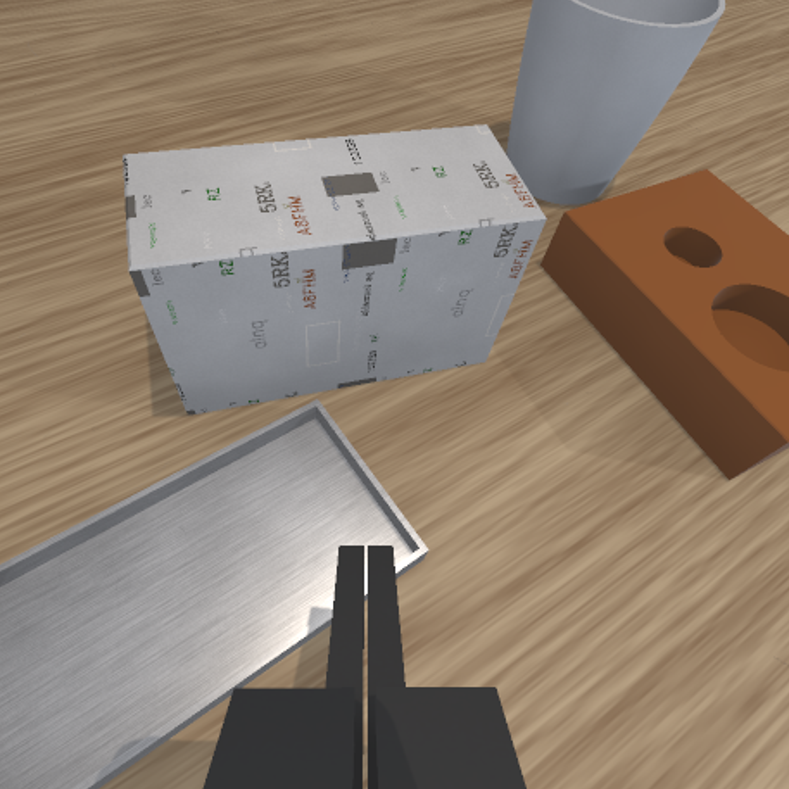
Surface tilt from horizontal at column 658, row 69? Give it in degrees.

roughly 85 degrees

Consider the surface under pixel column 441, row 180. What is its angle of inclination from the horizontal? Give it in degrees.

roughly 0 degrees

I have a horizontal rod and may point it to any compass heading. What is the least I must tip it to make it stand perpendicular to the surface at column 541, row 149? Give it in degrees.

roughly 8 degrees

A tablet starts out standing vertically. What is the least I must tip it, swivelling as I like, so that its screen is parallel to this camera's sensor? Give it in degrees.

roughly 56 degrees

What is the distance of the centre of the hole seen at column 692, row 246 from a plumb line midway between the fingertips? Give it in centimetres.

roughly 17.9 cm

